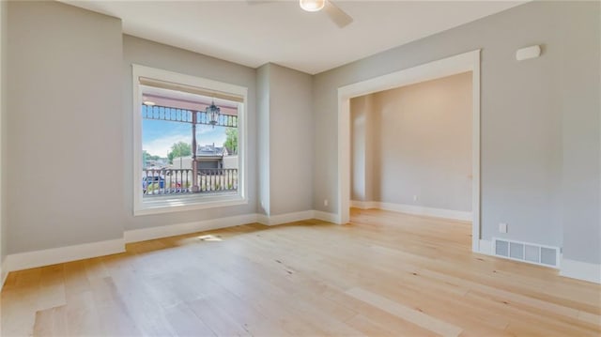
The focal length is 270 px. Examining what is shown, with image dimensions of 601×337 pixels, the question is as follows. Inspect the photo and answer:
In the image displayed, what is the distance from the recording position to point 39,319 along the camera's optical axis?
6.15ft

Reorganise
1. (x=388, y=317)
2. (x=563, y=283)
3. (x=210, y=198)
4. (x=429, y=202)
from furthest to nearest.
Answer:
(x=429, y=202) > (x=210, y=198) > (x=563, y=283) > (x=388, y=317)

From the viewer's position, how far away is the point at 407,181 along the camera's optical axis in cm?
639

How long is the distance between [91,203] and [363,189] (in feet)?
18.2

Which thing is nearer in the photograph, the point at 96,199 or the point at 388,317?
the point at 388,317

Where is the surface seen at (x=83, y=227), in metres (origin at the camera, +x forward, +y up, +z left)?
(3.15, -0.69, 2.53)

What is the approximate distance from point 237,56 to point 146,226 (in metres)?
3.05

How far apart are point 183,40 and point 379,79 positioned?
3.06 m

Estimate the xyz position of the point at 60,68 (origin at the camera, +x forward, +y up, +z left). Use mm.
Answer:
(3035, 1115, 2688)

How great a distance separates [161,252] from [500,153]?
4256 millimetres

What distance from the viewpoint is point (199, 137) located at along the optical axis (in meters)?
5.17

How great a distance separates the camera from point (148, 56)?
3.95m

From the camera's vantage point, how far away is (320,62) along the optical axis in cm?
489

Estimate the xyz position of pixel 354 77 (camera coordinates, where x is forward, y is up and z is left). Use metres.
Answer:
(4.82, 1.62, -0.96)

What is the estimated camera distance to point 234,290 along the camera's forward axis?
2336 mm

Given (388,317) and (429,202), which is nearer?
(388,317)

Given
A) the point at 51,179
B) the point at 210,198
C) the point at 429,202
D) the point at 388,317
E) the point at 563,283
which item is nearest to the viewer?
the point at 388,317

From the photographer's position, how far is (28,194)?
286 centimetres

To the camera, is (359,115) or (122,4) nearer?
(122,4)

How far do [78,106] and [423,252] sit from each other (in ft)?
14.7

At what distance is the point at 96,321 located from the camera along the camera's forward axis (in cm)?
186

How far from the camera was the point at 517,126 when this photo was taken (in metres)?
3.08

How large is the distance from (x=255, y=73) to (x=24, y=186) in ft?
12.2
